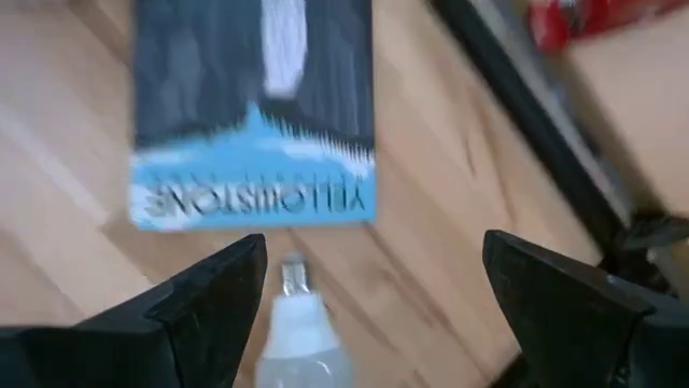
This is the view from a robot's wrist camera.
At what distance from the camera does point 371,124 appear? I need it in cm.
23.7 centimeters
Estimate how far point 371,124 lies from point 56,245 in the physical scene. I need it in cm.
20.4 centimeters
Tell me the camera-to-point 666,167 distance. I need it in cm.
30.7 centimeters
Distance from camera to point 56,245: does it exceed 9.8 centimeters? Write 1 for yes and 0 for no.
1
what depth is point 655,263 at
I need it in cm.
28.1 centimeters
